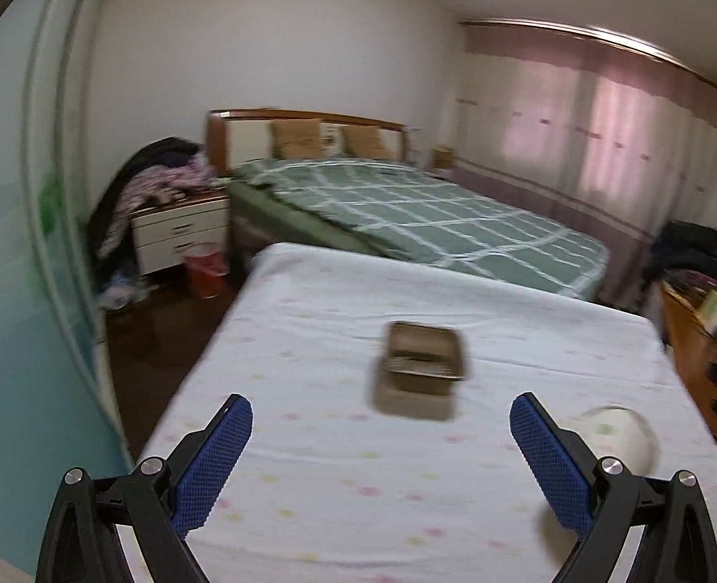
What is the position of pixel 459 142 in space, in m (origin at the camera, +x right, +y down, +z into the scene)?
(1.095, -1.677, 3.148)

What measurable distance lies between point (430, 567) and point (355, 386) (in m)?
0.153

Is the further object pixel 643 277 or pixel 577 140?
pixel 577 140

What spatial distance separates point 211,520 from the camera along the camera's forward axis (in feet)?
0.446

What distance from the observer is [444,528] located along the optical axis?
0.149 m

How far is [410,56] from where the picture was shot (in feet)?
8.339

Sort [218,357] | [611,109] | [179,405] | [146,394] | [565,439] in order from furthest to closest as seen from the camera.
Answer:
[611,109], [146,394], [218,357], [179,405], [565,439]

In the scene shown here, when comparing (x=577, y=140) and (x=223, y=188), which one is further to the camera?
(x=577, y=140)

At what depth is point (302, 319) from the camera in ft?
1.054

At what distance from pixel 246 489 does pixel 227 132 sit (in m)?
2.211

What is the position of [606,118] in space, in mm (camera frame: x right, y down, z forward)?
(2223, -1648, 1933)

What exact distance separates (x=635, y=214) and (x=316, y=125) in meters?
2.807

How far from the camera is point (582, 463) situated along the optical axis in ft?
0.192

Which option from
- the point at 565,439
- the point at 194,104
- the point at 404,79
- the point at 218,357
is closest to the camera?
the point at 565,439

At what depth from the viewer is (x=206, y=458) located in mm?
71

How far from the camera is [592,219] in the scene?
90.29 inches

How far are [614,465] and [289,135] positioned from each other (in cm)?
236.9

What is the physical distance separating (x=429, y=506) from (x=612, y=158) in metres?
3.219

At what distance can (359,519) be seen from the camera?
15.3cm

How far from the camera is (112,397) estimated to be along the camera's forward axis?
950 mm

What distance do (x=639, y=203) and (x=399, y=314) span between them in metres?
2.991

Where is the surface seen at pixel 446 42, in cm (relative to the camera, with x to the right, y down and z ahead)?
(92.0, -282.5, 267.6)

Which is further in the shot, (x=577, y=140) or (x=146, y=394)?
(x=577, y=140)
